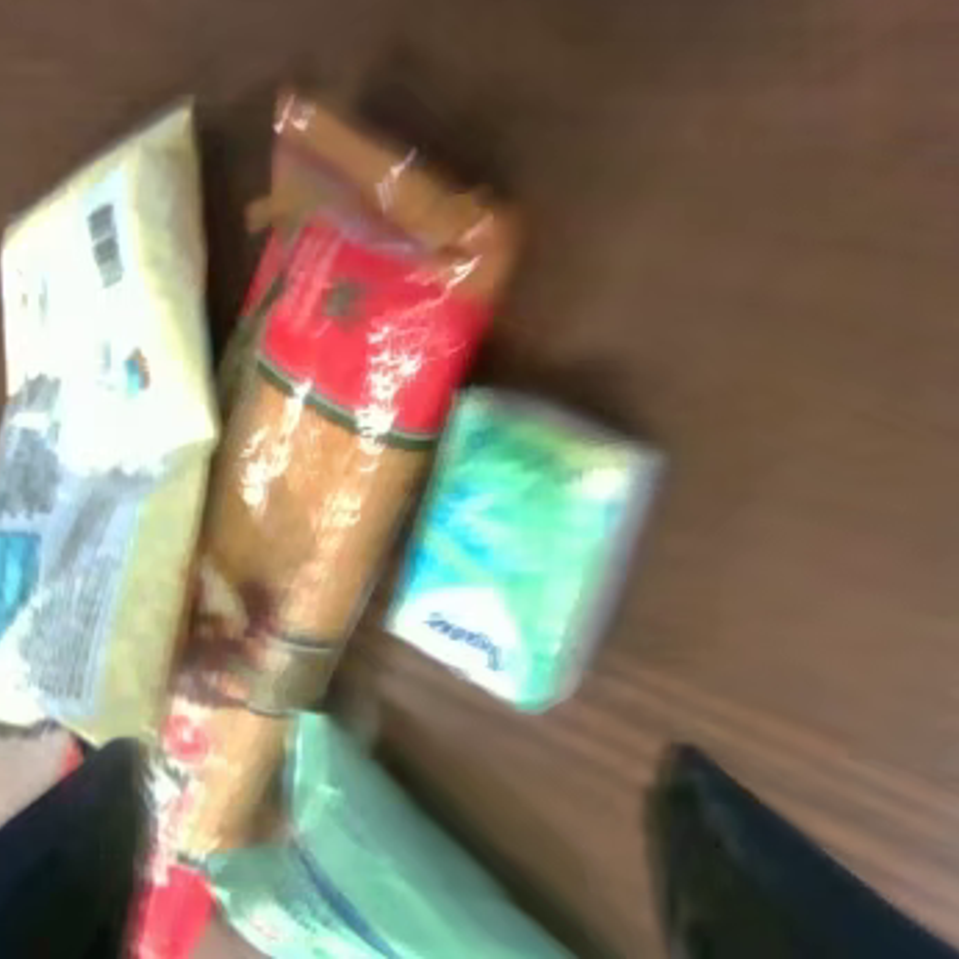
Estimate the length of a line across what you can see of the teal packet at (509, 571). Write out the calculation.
True size ≈ 7.8 cm
Edge pixels: (472, 680), (566, 411)
Size in pixels = sqrt((566 - 472)^2 + (680 - 411)^2) = 285 px
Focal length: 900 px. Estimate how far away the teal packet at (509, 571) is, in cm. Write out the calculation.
Distance from the camera = focal length * true size / size in pixels = 900 * 7.8 / 285 = 24.6 cm
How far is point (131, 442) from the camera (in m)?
0.303
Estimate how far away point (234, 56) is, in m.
0.310
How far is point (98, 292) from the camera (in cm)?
29.8
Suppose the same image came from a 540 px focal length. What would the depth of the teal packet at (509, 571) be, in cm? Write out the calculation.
Distance from the camera = focal length * true size / size in pixels = 540 * 7.8 / 285 = 14.8 cm
